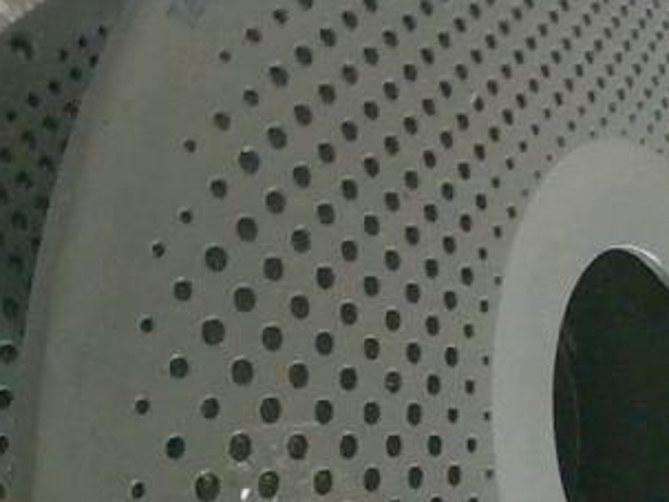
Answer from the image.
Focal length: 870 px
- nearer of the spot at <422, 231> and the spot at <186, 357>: The spot at <186, 357>.
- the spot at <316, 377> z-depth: 3.3 inches.
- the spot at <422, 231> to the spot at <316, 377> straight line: 0.9 inches.
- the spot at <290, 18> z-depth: 3.5 inches.
